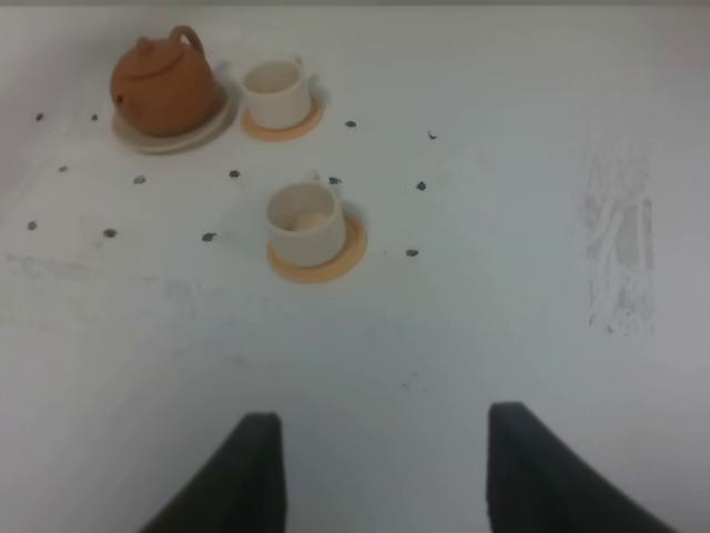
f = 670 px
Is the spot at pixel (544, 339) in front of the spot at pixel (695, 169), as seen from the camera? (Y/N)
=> Y
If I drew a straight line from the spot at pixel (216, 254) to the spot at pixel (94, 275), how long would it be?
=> roughly 93 millimetres
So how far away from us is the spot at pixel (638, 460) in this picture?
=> roughly 363 millimetres
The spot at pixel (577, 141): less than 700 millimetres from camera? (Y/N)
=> Y
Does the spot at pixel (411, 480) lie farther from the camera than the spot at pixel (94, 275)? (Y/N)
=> N
